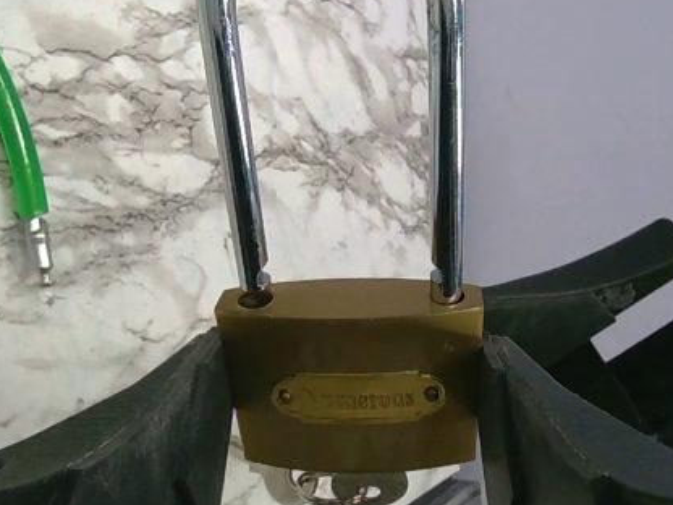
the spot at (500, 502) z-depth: 0.107 meters
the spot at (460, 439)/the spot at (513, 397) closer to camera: The spot at (513, 397)
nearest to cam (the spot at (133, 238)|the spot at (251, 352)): The spot at (251, 352)
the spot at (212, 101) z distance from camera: 0.118 meters
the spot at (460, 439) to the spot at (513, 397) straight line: 0.043 meters
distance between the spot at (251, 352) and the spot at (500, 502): 0.059 meters
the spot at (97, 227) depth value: 0.349 meters
